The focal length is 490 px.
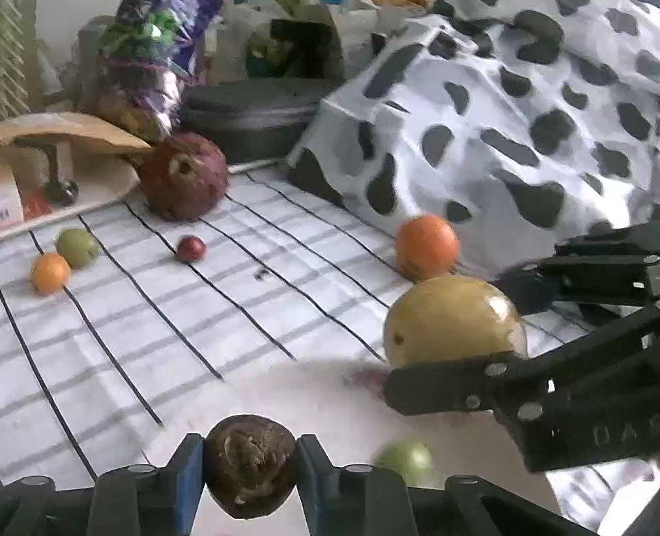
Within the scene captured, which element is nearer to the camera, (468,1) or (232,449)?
(232,449)

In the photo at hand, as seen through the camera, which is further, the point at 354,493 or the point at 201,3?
the point at 201,3

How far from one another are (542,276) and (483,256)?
0.214m

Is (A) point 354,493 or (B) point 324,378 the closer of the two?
(A) point 354,493

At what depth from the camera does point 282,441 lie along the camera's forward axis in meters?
0.138

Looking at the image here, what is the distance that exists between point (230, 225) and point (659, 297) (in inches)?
13.61

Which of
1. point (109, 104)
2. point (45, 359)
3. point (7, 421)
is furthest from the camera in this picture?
point (109, 104)

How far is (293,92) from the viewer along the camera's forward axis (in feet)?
1.715

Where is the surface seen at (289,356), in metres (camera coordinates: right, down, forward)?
(-0.025, 0.055, 0.296)

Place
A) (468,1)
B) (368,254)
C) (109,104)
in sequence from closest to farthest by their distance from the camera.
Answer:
(368,254), (109,104), (468,1)

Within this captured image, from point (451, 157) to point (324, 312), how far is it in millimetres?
239

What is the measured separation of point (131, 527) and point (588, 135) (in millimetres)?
624

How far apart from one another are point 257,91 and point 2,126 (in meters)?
0.273

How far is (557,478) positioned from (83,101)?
57.0cm

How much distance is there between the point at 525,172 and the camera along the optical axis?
0.450m

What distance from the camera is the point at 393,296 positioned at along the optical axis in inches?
14.55

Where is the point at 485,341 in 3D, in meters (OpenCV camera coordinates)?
(0.057, 0.025, 0.169)

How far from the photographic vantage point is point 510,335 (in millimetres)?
171

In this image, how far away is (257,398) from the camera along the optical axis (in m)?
0.234

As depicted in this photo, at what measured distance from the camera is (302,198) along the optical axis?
0.481 metres

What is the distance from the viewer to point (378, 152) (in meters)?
0.466

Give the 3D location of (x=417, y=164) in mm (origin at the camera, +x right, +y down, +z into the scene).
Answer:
(86, -101, 461)

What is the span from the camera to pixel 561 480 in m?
0.247
